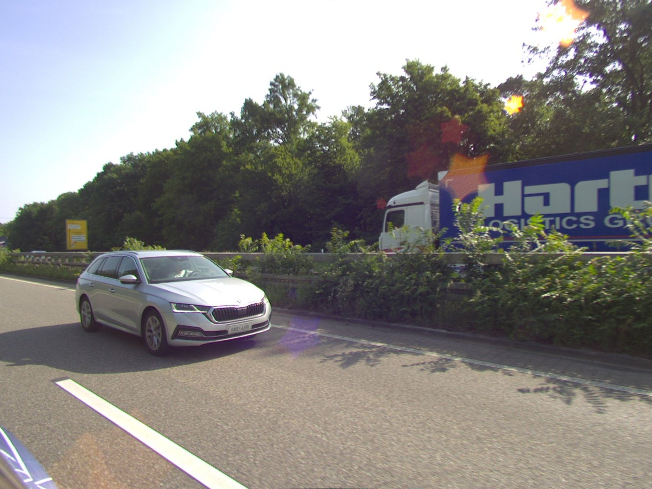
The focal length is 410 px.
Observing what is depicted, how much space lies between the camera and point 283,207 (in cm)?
5381

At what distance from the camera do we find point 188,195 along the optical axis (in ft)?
226

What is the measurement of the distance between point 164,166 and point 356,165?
47.7 m

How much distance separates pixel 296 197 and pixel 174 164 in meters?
30.3

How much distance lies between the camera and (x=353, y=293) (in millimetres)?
8274

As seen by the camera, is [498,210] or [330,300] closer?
[330,300]

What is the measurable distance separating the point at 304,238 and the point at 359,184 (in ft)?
31.9

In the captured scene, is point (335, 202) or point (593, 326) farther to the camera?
point (335, 202)

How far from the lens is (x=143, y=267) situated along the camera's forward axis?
9.23m

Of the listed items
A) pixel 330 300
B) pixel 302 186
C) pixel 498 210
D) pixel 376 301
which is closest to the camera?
pixel 376 301

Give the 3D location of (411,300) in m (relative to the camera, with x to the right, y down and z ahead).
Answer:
(1.51, 0.95, 7.14)

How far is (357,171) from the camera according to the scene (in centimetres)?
4128

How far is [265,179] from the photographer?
2018 inches

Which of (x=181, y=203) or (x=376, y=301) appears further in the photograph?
(x=181, y=203)

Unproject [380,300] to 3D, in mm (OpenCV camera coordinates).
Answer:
(1011, 992, 7483)

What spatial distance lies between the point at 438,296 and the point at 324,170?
41340 mm

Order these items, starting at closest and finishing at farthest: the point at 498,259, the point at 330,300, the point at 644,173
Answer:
the point at 498,259 < the point at 330,300 < the point at 644,173

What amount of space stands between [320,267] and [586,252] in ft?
19.3

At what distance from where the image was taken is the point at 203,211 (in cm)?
6243

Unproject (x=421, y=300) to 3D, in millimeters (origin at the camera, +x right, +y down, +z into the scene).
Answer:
(1688, 970, 7167)

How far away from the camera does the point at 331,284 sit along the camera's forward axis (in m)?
8.69

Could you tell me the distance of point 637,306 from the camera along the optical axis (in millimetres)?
5129

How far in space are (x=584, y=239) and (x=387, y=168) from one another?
27245mm
